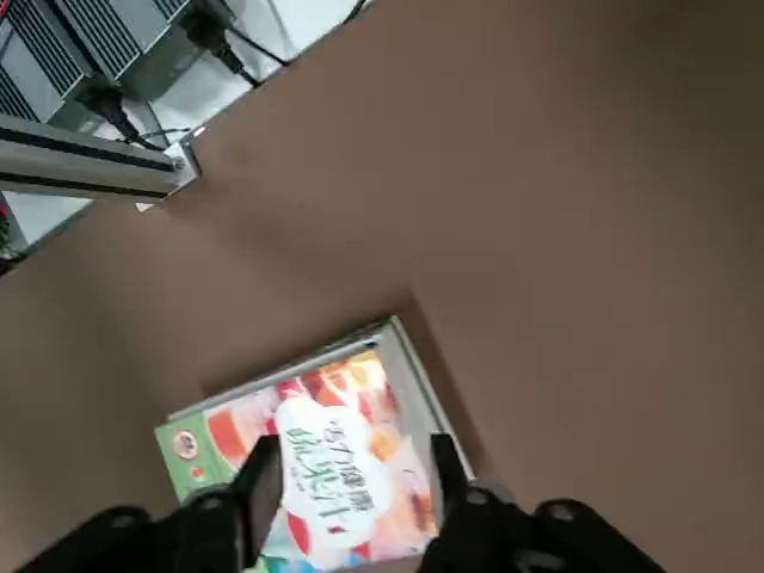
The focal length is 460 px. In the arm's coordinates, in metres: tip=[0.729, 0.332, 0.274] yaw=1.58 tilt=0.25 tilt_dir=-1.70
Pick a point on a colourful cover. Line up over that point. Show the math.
Colourful cover: at (356, 501)
Spot straight below the gripper: (448, 326)
Error right in the picture ≈ -0.073 m
Error up in the picture ≈ -0.147 m
Picture right, in the arm's axes = (cos(yaw), sin(yaw)) = (cos(1.58), sin(1.58)) = (-0.009, 1.000)
Picture up, in the arm's axes = (-sin(yaw), cos(yaw)) = (-1.000, -0.009)
Move = error right · picture right + error up · picture up = -0.073 · (-0.009, 1.000) + (-0.147) · (-1.000, -0.009) = (0.148, -0.072) m
New position = tip + move = (0.729, 0.332) + (0.148, -0.072) = (0.877, 0.260) m
Length of the move = √(0.148² + (-0.072)²) = 0.165 m
Already lined up (within 0.02 m)? 0.165 ≥ 0.02, so no
